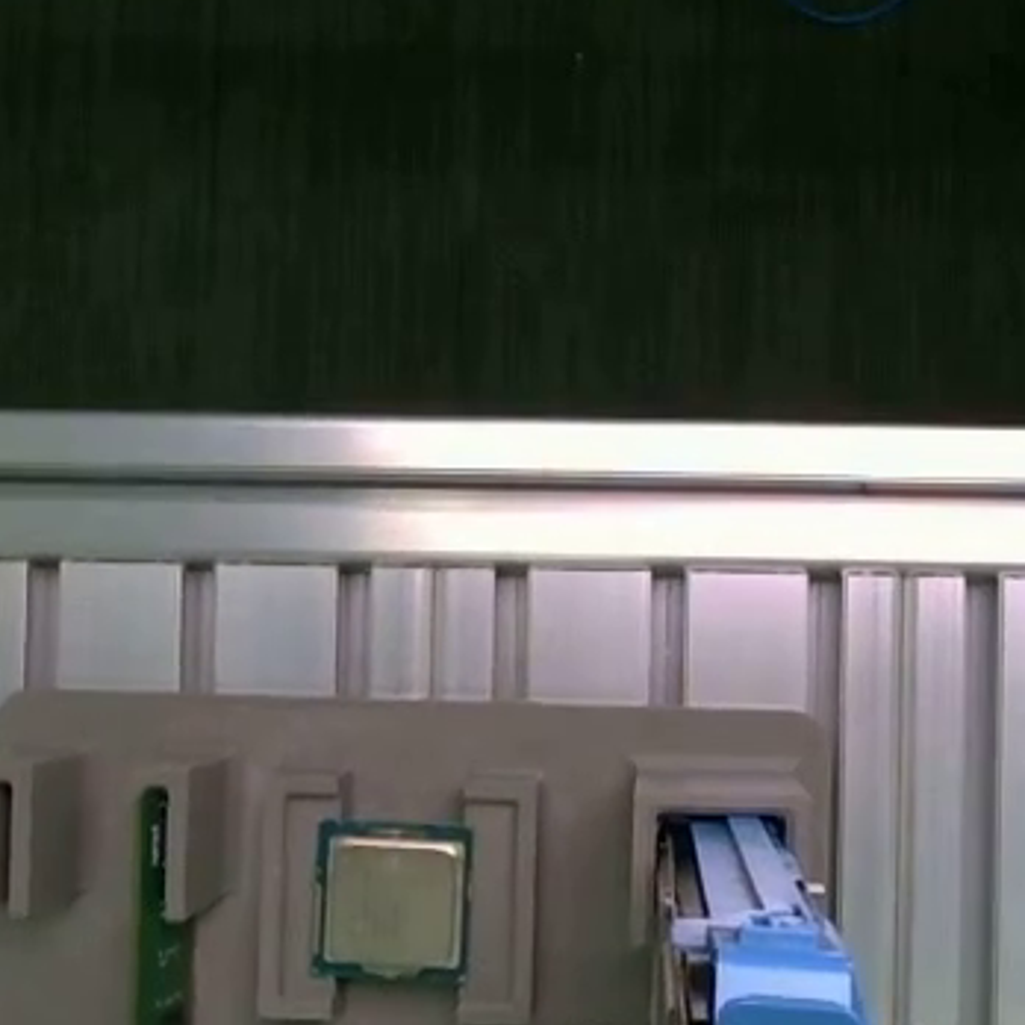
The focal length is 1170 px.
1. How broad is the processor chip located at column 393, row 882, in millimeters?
Probably around 35 millimeters.
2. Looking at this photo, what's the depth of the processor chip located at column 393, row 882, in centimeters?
Estimated at 27.2 centimeters.
